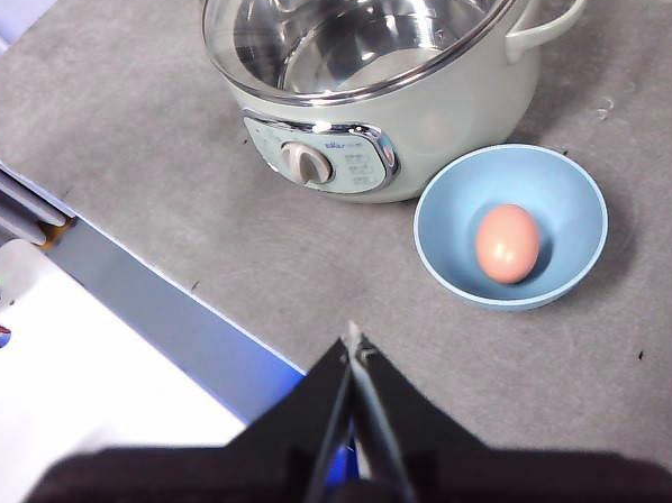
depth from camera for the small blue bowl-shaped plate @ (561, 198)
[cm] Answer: 34.8 cm from the camera.
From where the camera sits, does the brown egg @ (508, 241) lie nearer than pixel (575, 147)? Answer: Yes.
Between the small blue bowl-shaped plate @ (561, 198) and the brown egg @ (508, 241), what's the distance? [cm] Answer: approx 5.3 cm
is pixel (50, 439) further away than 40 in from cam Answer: No.
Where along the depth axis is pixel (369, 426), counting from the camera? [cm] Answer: The depth is 9.9 cm.
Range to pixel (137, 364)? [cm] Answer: The depth is 43.3 cm.
